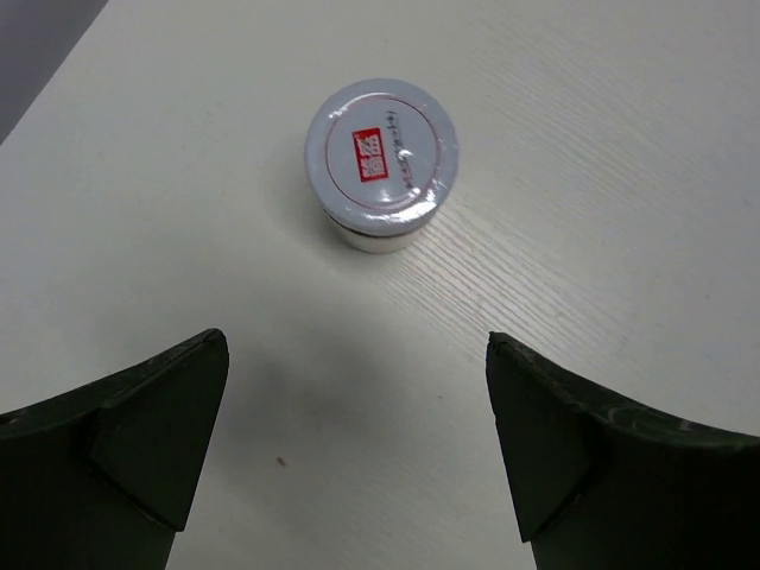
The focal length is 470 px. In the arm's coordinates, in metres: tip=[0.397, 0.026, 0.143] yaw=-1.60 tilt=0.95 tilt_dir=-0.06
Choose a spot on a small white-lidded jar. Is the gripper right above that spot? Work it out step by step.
Small white-lidded jar: pixel (381, 153)
Spot straight below the gripper: (354, 332)
Offset right in the picture ~ 0.010 m
Offset up in the picture ~ 0.072 m
Picture right, in the arm's axes = (cos(yaw), sin(yaw)) = (cos(-1.60), sin(-1.60)) = (-0.029, -1.000)
Picture up, in the arm's axes = (-sin(yaw), cos(yaw)) = (1.000, -0.029)
Move = offset right * picture right + offset up * picture up = 0.010 * (-0.029, -1.000) + 0.072 * (1.000, -0.029) = (0.072, -0.012) m
New position = tip + move = (0.397, 0.026) + (0.072, -0.012) = (0.469, 0.014) m
Length of the move = sqrt(0.072**2 + (-0.012)**2) = 0.073 m
Lined up (within 0.02 m)? 0.073 >= 0.02, so no
